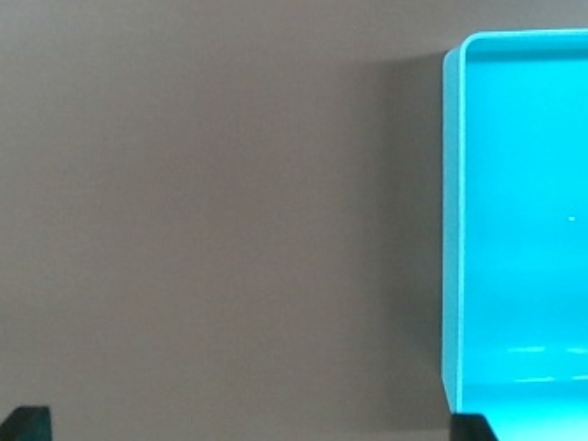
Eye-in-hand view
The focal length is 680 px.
Question: Now find how far the spot at (x=116, y=245) is from the spot at (x=314, y=84). I need it in centimeters.
Answer: 22.1 centimeters

Question: From where this photo was taken, how far away is the spot at (x=259, y=4)? I need it in centimeters.
Answer: 54.7 centimeters

Question: Could you estimate how far the spot at (x=314, y=84) is from the camera? I need it in centimeters.
Answer: 56.2 centimeters

